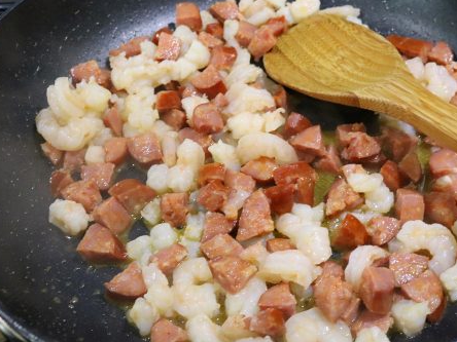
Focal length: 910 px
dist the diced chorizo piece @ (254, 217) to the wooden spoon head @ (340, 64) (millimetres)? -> 95 millimetres
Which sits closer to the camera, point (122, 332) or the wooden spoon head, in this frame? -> point (122, 332)
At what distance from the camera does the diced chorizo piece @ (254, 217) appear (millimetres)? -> 414 millimetres
